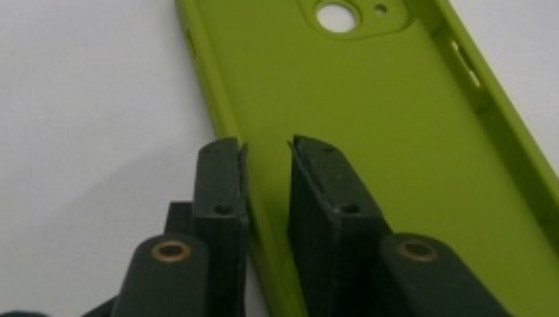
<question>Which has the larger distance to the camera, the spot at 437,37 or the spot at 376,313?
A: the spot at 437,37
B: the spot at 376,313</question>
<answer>A</answer>
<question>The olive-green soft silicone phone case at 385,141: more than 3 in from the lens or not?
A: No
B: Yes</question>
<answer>B</answer>
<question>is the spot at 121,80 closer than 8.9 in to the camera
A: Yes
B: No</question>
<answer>A</answer>
